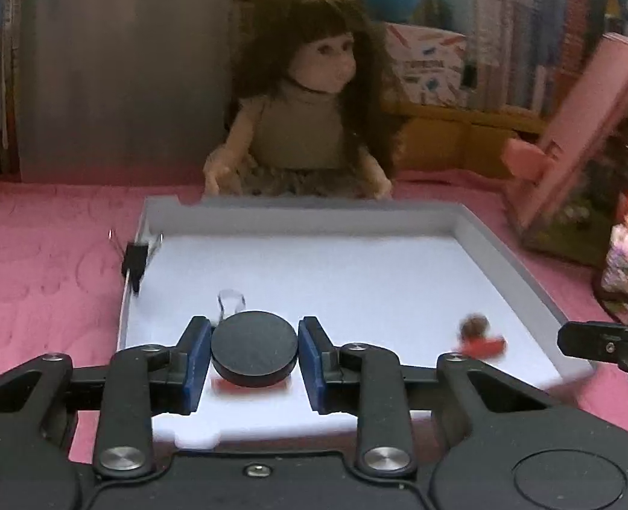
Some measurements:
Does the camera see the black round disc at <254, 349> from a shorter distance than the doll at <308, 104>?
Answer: Yep.
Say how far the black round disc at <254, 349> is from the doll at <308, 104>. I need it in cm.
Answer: Best guess: 30.5 centimetres.
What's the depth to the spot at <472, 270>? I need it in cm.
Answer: Roughly 39.3 centimetres.
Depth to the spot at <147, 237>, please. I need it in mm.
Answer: About 345 millimetres from the camera.
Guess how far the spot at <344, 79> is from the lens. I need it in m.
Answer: Roughly 0.392 metres.
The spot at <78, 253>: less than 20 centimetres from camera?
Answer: Nope.
